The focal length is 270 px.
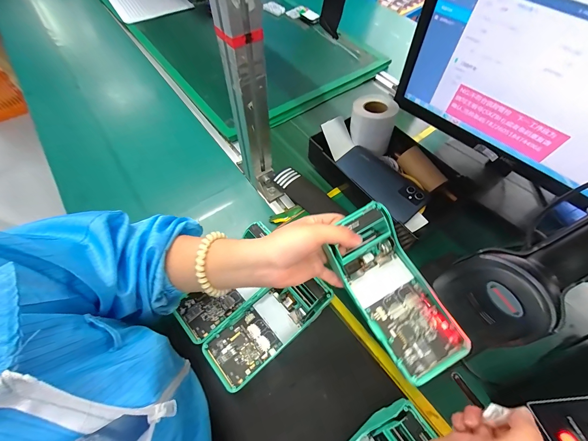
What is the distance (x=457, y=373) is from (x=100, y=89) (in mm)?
1611

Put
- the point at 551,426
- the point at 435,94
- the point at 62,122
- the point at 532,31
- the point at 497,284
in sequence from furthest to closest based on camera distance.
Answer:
the point at 62,122
the point at 435,94
the point at 532,31
the point at 551,426
the point at 497,284

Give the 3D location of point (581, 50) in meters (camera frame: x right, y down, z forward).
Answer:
(0.311, -0.183, 0.288)

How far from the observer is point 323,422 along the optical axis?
1.060 ft

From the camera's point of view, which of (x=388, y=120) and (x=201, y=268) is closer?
(x=201, y=268)

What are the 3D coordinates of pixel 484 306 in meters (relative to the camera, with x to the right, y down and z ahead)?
(0.143, 0.065, 0.201)

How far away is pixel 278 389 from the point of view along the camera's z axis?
33.7 centimetres

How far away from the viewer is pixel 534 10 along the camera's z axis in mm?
299

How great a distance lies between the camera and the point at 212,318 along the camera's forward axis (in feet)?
1.192

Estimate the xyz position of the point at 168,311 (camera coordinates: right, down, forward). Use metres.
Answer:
(-0.150, 0.108, 0.317)

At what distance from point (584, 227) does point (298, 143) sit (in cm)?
53.1

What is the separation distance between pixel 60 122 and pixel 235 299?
5.146ft

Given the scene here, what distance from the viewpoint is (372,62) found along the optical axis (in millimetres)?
697

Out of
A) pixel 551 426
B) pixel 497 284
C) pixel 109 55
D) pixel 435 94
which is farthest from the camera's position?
pixel 109 55

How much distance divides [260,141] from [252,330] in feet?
0.942

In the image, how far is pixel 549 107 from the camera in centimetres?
34.8

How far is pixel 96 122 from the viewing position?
54.04 inches

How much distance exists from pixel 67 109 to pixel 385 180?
5.115 feet

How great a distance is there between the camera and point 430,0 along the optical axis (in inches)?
14.38

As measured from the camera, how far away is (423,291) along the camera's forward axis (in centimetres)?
28.9

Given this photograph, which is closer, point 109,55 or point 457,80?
point 457,80

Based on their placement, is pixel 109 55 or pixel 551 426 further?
pixel 109 55

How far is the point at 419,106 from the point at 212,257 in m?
0.451
